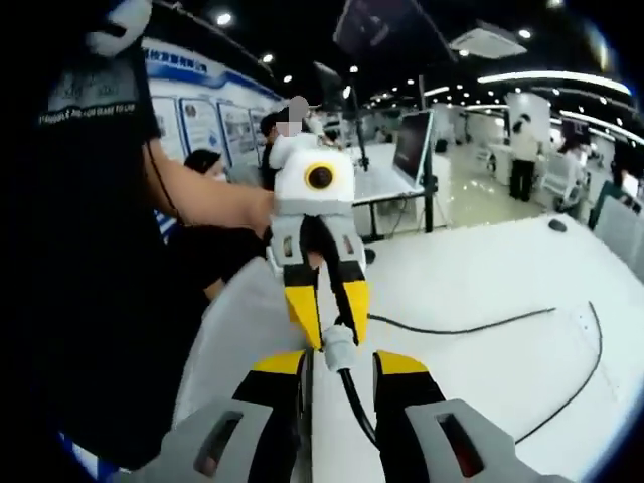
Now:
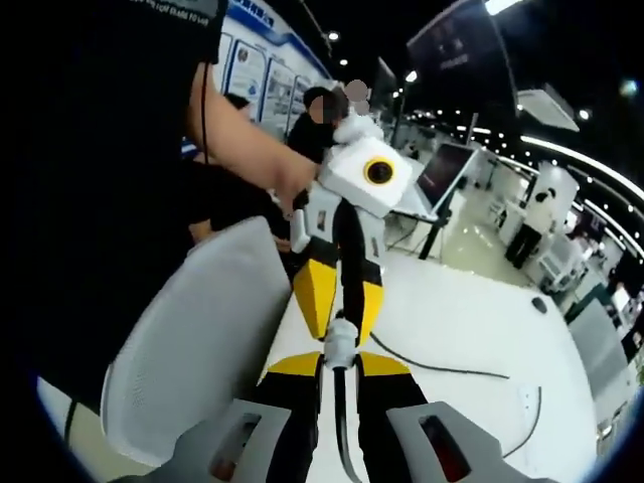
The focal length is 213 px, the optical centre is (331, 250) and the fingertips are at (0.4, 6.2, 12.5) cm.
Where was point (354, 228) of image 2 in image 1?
[324, 237]
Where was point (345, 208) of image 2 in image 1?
[310, 222]
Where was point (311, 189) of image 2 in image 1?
[271, 222]
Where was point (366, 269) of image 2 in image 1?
[344, 269]
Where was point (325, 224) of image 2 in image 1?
[292, 249]
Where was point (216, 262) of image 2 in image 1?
[232, 313]
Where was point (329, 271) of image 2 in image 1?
[304, 289]
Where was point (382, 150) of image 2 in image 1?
[315, 156]
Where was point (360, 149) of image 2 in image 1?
[294, 165]
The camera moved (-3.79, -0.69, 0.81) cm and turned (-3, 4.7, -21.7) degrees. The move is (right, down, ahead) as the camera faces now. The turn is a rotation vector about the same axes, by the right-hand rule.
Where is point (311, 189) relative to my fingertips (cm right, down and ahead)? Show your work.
In image 1: (271, 222)
Lens distortion: small
Corrected for the turn = (271, 222) rotated by (3, -4.7, 21.7) degrees = (269, 186)
Parallax in x = 269 - 311 = -42 px
Pixels from centre = 269 - 331 = -62 px
Depth = (focal length × move right - pixels from centre × move ahead) / parallax = (213 × (-3.79) - (-62) × 0.81) / (-42) = (-807.27 - (-50.22)) / (-42) = -757.05 / (-42) = 18.0 cm
Right of the camera = (x - centre x) × depth / focal length = (311 - 331) × 18.0 / 213 = -1.7 cm
Down from the camera = (y - centre y) × depth / focal length = (189 - 250) × 18.0 / 213 = -5.2 cm
Offset = (right, down, depth) - fingertips = (-1.7, -5.2, 18.0) - (0.4, 6.2, 12.5) = (-2.1, -11.4, 5.5) cm
Between the fingers? no
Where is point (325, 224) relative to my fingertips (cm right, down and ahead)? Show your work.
In image 1: (292, 249)
Lens distortion: small
Corrected for the turn = (292, 249) rotated by (3, -4.7, 21.7) degrees = (279, 220)
Parallax in x = 279 - 325 = -46 px
Pixels from centre = 279 - 331 = -52 px
Depth = (focal length × move right - pixels from centre × move ahead) / parallax = (213 × (-3.79) - (-52) × 0.81) / (-46) = (-807.27 - (-42.12)) / (-46) = -765.15 / (-46) = 16.6 cm
Right of the camera = (x - centre x) × depth / focal length = (325 - 331) × 16.6 / 213 = -0.5 cm
Down from the camera = (y - centre y) × depth / focal length = (224 - 250) × 16.6 / 213 = -2.0 cm
Offset = (right, down, depth) - fingertips = (-0.5, -2.0, 16.6) - (0.4, 6.2, 12.5) = (-0.9, -8.2, 4.1) cm
Between the fingers? no
